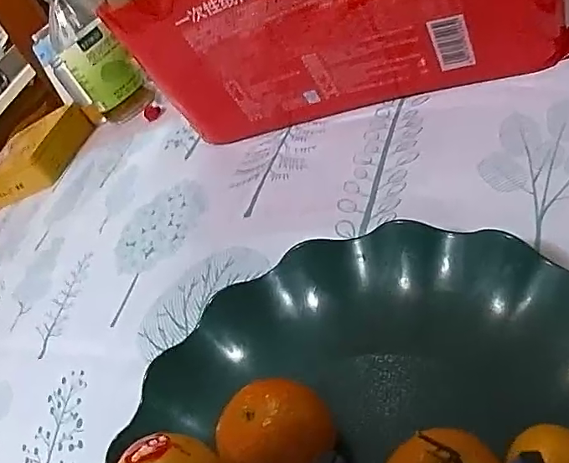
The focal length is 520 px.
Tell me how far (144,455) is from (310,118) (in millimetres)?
259

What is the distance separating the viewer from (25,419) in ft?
1.047

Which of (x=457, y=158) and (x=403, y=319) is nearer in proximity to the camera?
(x=403, y=319)

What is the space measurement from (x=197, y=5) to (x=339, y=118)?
0.129 meters

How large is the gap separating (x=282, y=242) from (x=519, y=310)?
14.8cm

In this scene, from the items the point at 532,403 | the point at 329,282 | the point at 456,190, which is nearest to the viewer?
the point at 532,403

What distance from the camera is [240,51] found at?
1.048ft

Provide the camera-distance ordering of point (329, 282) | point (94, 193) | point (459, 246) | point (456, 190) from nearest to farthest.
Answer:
point (459, 246) → point (329, 282) → point (456, 190) → point (94, 193)

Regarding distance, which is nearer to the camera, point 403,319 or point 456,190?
point 403,319

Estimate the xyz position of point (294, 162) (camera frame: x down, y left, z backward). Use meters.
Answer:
(-0.046, -0.005, -0.342)

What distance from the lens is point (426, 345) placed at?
195mm

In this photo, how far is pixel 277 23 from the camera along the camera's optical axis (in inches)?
11.76

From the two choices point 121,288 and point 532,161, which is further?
point 121,288

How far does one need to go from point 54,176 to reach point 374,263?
19.04 inches

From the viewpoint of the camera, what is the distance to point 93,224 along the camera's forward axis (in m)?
0.438

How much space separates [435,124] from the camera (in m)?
0.303

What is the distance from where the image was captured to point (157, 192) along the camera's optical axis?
1.347 feet

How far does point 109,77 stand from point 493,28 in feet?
1.347

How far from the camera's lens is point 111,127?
59.3 centimetres

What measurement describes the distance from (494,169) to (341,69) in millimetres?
125

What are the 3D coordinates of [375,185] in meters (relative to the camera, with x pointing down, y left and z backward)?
(-0.026, -0.050, -0.288)

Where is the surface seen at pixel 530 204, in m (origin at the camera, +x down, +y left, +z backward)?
(-0.016, -0.117, -0.228)

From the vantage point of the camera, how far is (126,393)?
0.912ft
